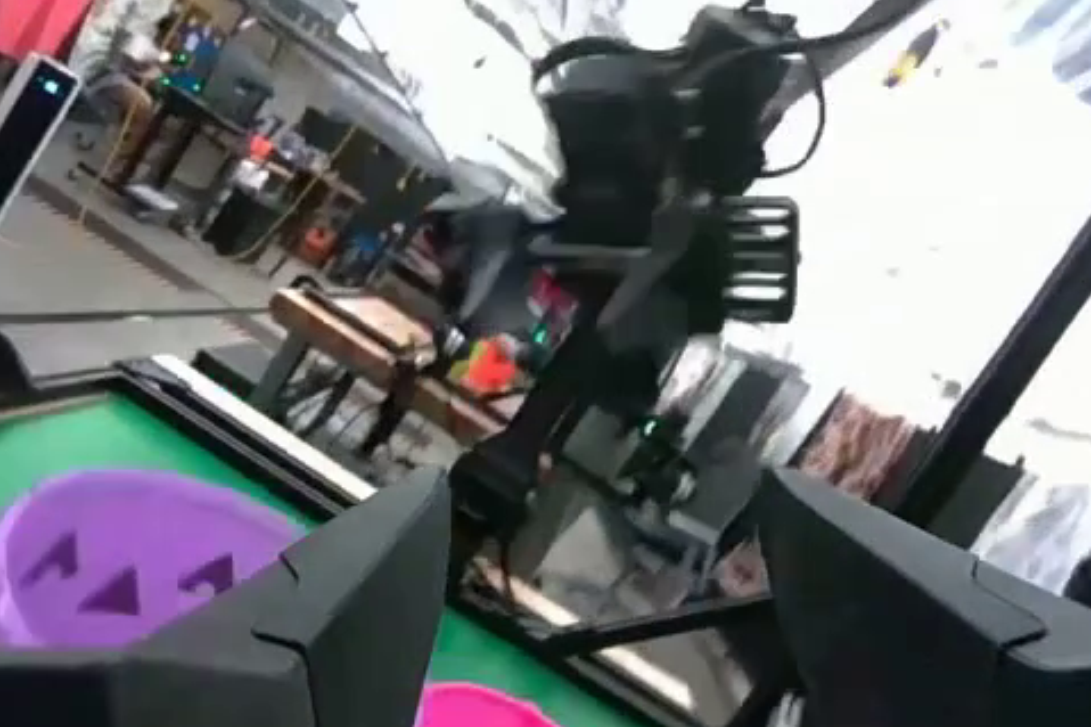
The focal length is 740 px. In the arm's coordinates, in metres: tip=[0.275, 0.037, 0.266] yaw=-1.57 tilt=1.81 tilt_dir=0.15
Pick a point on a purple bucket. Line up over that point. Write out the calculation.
Purple bucket: pixel (119, 543)
Going straight down, the gripper lands: below the image
Error right in the image ≈ -0.136 m
Error up in the image ≈ 0.225 m
Image right, in the arm's axes = (cos(yaw), sin(yaw)) = (cos(-1.57), sin(-1.57)) = (0.001, -1.000)
Image up, in the arm's axes = (-sin(yaw), cos(yaw)) = (1.000, 0.001)
Move = error right × image right + error up × image up = -0.136 × (0.001, -1.000) + 0.225 × (1.000, 0.001) = (0.225, 0.136) m
Goal = tip + move = (0.275, 0.037) + (0.225, 0.136) = (0.500, 0.173) m
Length of the move = √(0.225² + 0.136²) = 0.263 m
Already lined up (within 0.02 m)? 0.263 ≥ 0.02, so no
